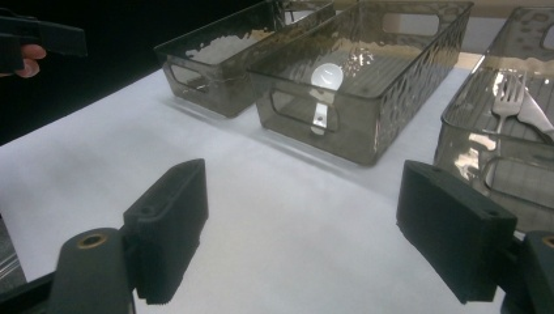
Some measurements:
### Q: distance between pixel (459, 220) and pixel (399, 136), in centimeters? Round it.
About 25cm.

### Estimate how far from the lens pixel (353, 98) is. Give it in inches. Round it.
About 9in.

